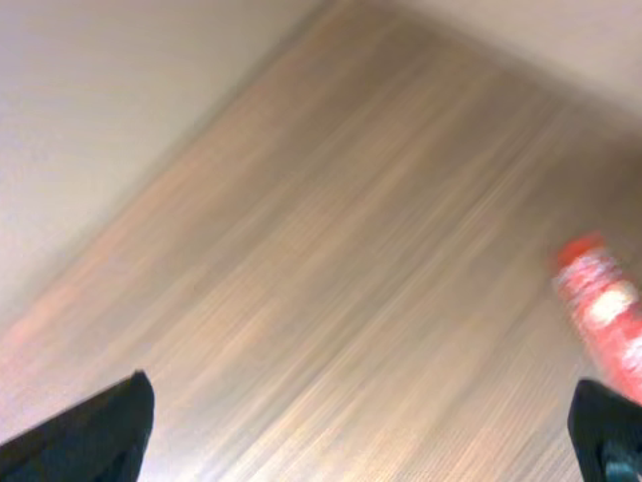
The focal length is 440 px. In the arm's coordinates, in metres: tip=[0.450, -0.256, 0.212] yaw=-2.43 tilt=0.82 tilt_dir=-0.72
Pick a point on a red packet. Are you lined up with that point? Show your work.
Red packet: at (630, 347)
Where the gripper would land if lowered vertically: (409, 408)
Gap right in the picture ≈ 0.146 m
Gap up in the picture ≈ 0.038 m
Picture right, in the arm's axes = (cos(yaw), sin(yaw)) = (cos(-2.43), sin(-2.43)) = (-0.757, -0.653)
Picture up, in the arm's axes = (-sin(yaw), cos(yaw)) = (0.653, -0.757)
Move = gap right × picture right + gap up × picture up = 0.146 × (-0.757, -0.653) + 0.038 × (0.653, -0.757) = (-0.086, -0.124) m
New position = tip + move = (0.450, -0.256) + (-0.086, -0.124) = (0.364, -0.380) m
Distance to move = √((-0.086)² + (-0.124)²) = 0.151 m
Lined up (within 0.02 m)? 0.151 ≥ 0.02, so no
